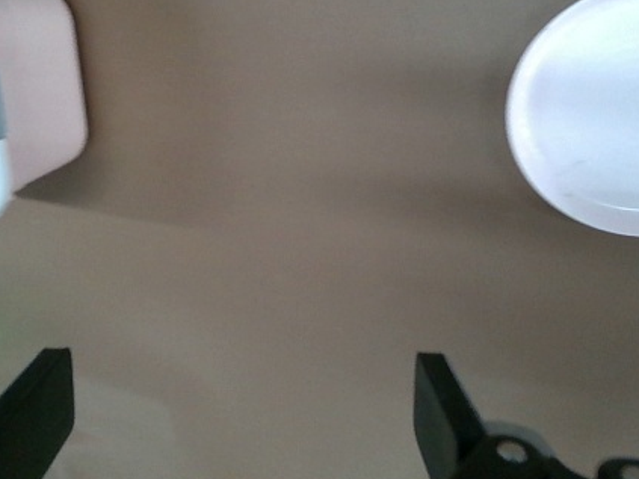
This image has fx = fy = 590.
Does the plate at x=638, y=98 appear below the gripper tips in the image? no
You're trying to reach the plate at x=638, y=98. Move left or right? right
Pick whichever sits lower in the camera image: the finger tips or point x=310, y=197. the finger tips
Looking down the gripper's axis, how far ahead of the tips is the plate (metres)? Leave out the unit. 0.260
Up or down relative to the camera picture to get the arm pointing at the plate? up
